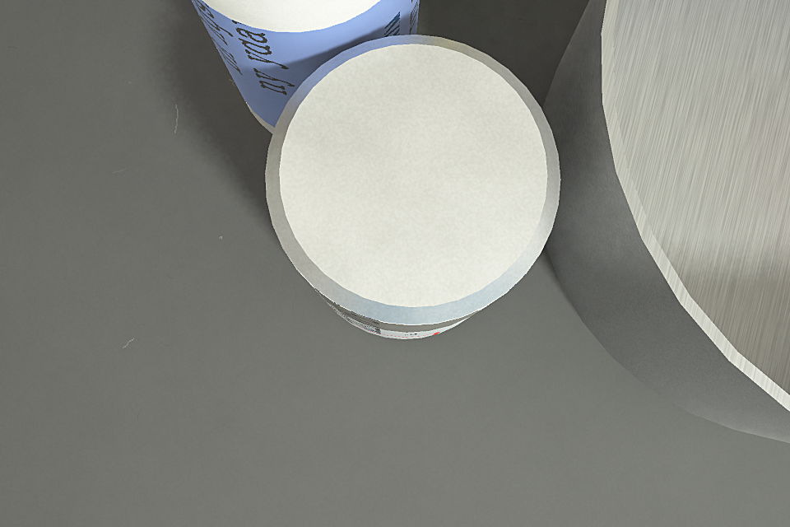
Prompt: What's the as-the-crow-flies distance from point (777, 281) to the can @ (412, 183)? Tell me briefly.
Response: About 17.3 cm.

Prompt: What's the camera's distance to the can @ (412, 183)? Tell me briefly.
Response: 21.5 cm.

Prompt: Would you say point (396, 46) or point (777, 281) is farther from the camera? Answer in a sentence.
Response: Point (777, 281) is more distant.

